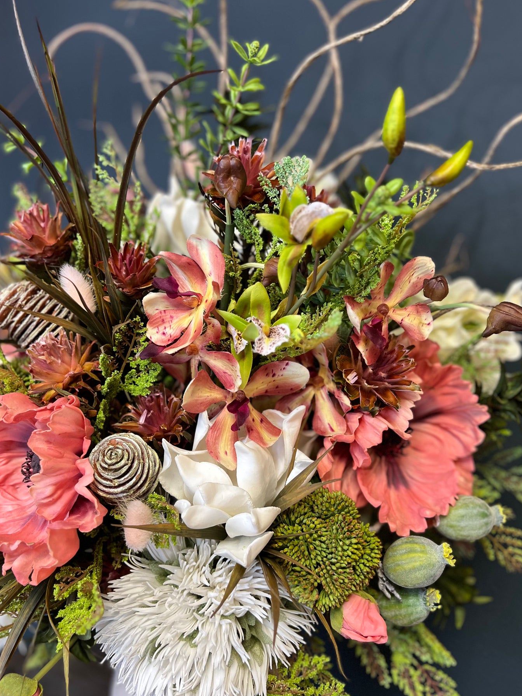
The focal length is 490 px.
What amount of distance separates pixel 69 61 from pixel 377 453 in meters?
1.28

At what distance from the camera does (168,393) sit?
19.3 inches

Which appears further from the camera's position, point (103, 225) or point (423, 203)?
point (103, 225)

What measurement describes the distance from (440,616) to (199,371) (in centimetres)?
51

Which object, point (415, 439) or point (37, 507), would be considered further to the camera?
point (415, 439)

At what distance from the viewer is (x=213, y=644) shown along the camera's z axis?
0.41 meters

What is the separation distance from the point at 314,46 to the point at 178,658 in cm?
102

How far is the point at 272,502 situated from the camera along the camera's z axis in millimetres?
444

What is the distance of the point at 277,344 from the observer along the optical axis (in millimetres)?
370

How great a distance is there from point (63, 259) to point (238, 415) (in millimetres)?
269

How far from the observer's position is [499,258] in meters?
0.84

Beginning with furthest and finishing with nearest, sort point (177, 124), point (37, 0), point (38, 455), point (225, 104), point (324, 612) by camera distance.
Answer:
point (37, 0), point (177, 124), point (225, 104), point (324, 612), point (38, 455)

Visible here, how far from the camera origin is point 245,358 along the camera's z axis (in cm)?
40

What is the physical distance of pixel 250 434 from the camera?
42 centimetres

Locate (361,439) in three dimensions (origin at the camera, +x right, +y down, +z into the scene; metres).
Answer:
(0.09, 0.08, 0.44)

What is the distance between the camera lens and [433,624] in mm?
686

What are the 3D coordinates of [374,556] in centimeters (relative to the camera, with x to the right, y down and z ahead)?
(10, 19, 44)

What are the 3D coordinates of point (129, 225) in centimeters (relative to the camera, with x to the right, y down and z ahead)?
(-15, -14, 56)

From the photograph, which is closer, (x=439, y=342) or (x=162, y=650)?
(x=162, y=650)

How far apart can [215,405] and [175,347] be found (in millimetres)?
79

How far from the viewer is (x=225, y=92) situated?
624 millimetres

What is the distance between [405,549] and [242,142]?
0.40 meters

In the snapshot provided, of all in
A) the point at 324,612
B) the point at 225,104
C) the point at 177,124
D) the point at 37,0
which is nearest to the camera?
the point at 324,612
